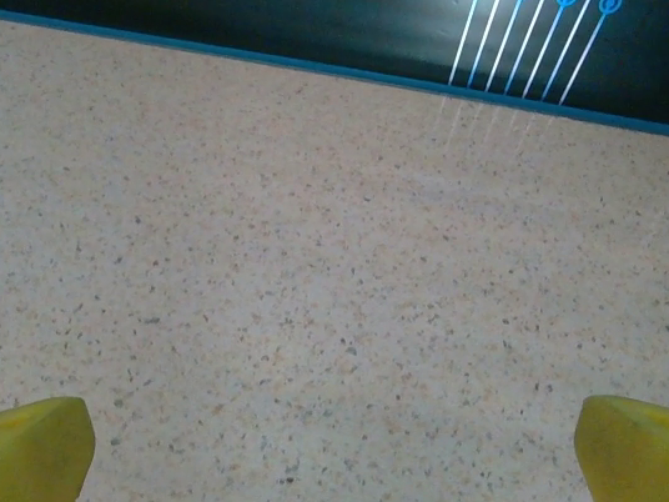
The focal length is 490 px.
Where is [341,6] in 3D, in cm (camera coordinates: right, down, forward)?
(0.6, -22.2, 43.8)

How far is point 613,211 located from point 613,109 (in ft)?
0.58

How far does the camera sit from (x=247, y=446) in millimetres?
209

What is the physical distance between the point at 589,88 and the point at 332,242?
33.1 centimetres

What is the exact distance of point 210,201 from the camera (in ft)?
1.01

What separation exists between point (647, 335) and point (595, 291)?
0.115ft

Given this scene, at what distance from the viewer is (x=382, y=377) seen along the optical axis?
240mm

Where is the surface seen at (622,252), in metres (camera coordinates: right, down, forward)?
(0.190, 0.001, 0.323)

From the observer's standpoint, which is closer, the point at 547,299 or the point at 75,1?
the point at 547,299

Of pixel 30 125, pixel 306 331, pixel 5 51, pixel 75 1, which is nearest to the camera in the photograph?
pixel 306 331

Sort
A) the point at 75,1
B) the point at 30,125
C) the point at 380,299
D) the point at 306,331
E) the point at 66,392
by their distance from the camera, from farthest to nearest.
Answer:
the point at 75,1 → the point at 30,125 → the point at 380,299 → the point at 306,331 → the point at 66,392

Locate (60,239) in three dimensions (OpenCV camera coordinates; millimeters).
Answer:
(-155, -7, 272)

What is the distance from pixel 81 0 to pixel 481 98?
0.40 meters

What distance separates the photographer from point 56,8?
0.47m

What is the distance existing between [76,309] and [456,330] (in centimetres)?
19.7

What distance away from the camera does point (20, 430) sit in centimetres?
7.6

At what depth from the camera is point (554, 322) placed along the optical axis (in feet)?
0.91

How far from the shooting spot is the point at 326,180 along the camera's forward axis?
1.104ft

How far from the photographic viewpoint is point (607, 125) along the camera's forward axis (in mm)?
461

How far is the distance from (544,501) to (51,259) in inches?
10.60

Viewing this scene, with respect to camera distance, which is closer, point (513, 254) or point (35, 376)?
point (35, 376)

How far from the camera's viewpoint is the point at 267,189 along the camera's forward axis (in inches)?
12.72

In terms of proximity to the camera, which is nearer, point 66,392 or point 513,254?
point 66,392
